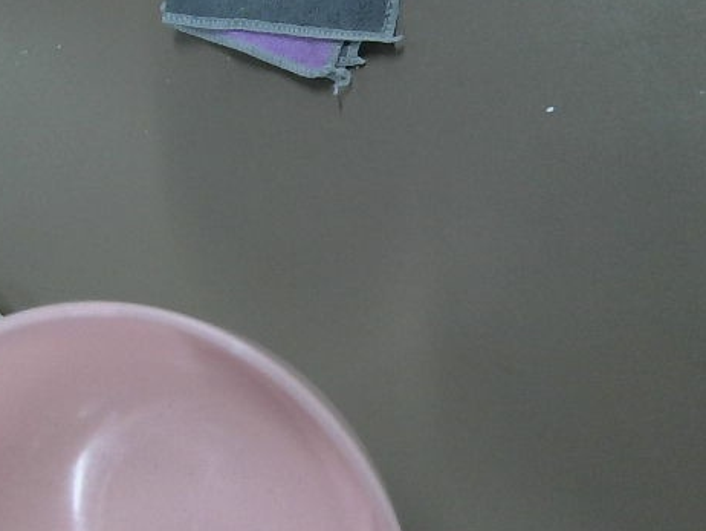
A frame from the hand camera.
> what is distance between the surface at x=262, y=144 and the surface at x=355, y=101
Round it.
6 centimetres.
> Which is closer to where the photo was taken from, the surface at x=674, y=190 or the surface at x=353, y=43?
The surface at x=674, y=190.
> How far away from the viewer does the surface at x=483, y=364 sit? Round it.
33 centimetres.
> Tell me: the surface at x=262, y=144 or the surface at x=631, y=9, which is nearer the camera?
The surface at x=631, y=9.
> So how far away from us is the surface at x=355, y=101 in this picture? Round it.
35 centimetres.
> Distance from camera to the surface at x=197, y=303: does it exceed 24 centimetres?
Yep.
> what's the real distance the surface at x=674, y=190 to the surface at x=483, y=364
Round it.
11 centimetres.
